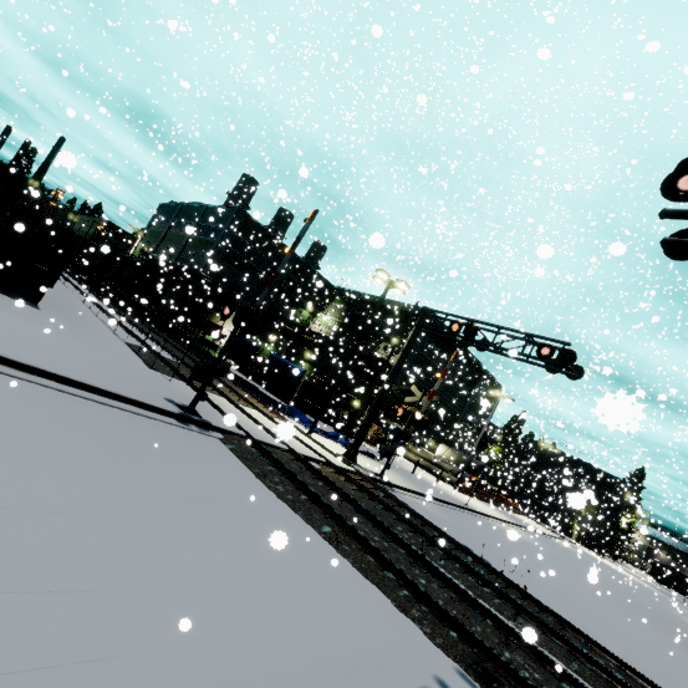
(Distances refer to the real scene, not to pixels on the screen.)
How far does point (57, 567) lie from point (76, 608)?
1.95ft

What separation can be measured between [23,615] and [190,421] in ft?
28.7

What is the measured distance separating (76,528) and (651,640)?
23651mm

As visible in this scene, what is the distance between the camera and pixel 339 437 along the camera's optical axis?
86.5 feet

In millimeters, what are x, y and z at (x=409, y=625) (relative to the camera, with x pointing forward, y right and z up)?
(6910, 1166, -4991)

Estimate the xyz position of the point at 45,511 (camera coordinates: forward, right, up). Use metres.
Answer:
(4.80, -3.68, -2.08)

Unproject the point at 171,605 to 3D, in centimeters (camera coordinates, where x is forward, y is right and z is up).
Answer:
(437, -195, -295)

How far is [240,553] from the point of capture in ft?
20.6

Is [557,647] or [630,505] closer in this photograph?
[557,647]

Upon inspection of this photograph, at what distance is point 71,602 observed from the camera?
12.2 feet

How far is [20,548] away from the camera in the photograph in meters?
4.05

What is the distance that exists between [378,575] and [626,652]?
11.3 metres

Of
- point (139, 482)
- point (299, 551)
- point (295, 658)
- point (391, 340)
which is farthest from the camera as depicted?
point (391, 340)

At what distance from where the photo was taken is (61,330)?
16.7 m

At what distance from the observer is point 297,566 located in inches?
269

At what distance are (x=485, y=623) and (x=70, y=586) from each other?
843cm

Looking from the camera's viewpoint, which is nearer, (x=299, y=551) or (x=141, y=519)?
(x=141, y=519)

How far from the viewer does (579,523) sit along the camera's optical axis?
2474 inches

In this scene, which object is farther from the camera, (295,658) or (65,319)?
(65,319)

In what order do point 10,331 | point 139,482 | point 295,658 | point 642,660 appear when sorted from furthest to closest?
point 642,660
point 10,331
point 139,482
point 295,658

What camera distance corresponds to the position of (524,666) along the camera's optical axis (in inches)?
298

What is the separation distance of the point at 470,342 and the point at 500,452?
6204cm

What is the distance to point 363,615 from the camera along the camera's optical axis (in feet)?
21.0
